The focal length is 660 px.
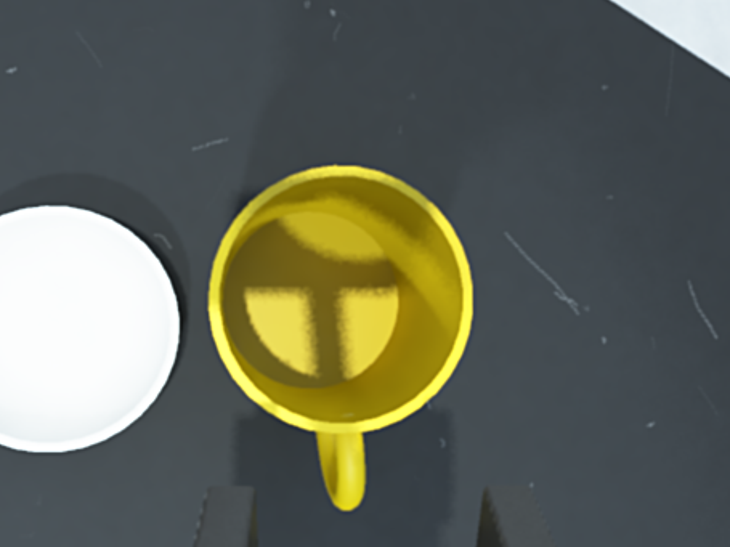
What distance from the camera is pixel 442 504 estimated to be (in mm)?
317

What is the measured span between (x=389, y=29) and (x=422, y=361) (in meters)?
0.169

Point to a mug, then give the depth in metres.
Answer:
(340, 308), 0.307 metres

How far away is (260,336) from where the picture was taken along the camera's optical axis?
299 millimetres

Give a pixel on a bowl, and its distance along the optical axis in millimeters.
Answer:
[48,329], 280 millimeters

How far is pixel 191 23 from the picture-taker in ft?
0.992

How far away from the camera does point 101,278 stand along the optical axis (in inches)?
11.24

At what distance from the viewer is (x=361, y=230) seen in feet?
1.018

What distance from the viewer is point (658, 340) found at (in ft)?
1.126

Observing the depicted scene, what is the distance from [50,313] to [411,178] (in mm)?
176

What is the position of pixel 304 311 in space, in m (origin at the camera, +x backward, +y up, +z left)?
(-0.303, -0.018, 0.028)

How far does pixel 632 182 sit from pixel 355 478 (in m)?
0.218

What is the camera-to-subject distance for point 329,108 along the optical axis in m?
0.314

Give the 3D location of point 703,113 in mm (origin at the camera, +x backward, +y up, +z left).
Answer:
(-354, 84, -178)

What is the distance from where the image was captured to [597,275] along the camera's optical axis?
338mm
